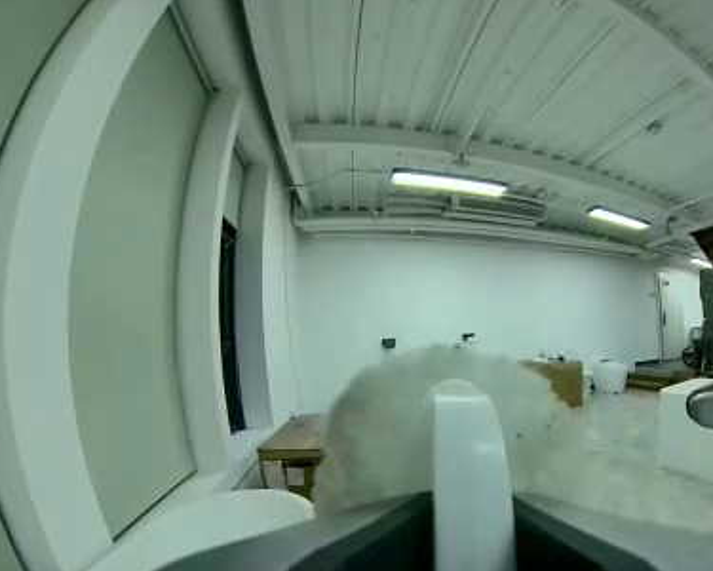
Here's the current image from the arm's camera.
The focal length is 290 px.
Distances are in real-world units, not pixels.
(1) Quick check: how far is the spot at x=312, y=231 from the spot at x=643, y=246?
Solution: 5.48 meters
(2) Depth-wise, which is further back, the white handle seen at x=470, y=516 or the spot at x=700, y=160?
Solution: the spot at x=700, y=160
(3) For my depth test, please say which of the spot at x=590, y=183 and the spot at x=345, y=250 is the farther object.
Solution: the spot at x=345, y=250
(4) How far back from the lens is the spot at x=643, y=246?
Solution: 3.60 meters
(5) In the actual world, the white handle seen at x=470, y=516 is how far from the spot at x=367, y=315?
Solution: 3.61 meters
